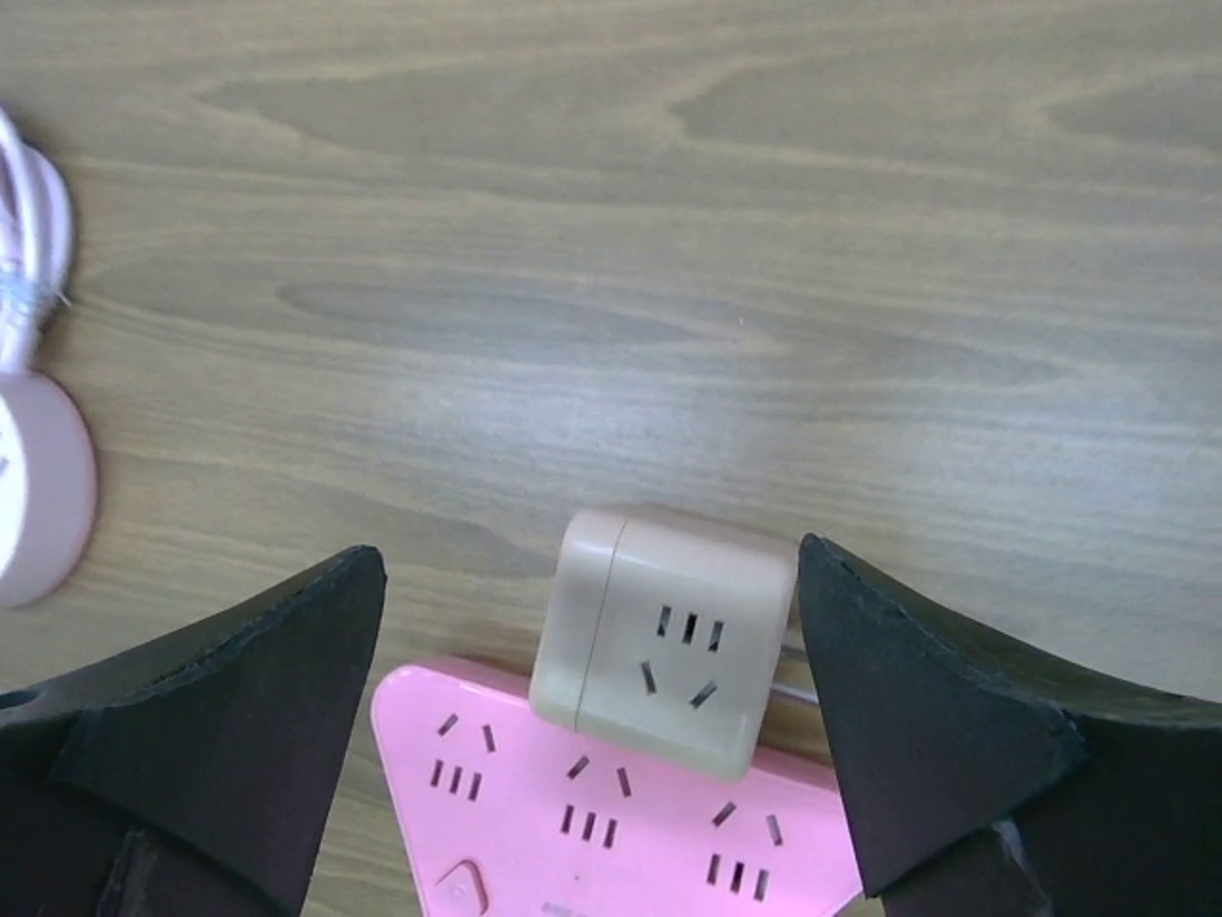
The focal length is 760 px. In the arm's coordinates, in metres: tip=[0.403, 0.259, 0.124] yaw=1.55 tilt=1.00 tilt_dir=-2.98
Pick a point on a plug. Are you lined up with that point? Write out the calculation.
Plug: pixel (669, 612)
Spot straight below the gripper: (634, 556)
Gap right in the image ≈ 0.008 m
Gap up in the image ≈ -0.014 m
Image right, in the arm's axes = (cos(yaw), sin(yaw)) = (cos(1.55), sin(1.55)) = (0.021, 1.000)
Image up, in the arm's axes = (-sin(yaw), cos(yaw)) = (-1.000, 0.021)
Move = gap right × image right + gap up × image up = 0.008 × (0.021, 1.000) + (-0.014) × (-1.000, 0.021) = (0.014, 0.008) m
New position = tip + move = (0.403, 0.259) + (0.014, 0.008) = (0.417, 0.267) m
Length of the move = √(0.014² + 0.008²) = 0.016 m
Lined up (within 0.02 m)? 0.016 < 0.02, so yes
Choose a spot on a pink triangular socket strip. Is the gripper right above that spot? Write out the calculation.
Pink triangular socket strip: pixel (527, 816)
Spot straight below the gripper: (634, 556)
Gap right in the image ≈ -0.039 m
Gap up in the image ≈ -0.073 m
Image right, in the arm's axes = (cos(yaw), sin(yaw)) = (cos(1.55), sin(1.55)) = (0.021, 1.000)
Image up, in the arm's axes = (-sin(yaw), cos(yaw)) = (-1.000, 0.021)
Move = gap right × image right + gap up × image up = -0.039 × (0.021, 1.000) + (-0.073) × (-1.000, 0.021) = (0.072, -0.041) m
New position = tip + move = (0.403, 0.259) + (0.072, -0.041) = (0.475, 0.218) m
Length of the move = √(0.072² + (-0.041)²) = 0.083 m
Lined up (within 0.02 m)? 0.083 ≥ 0.02, so no
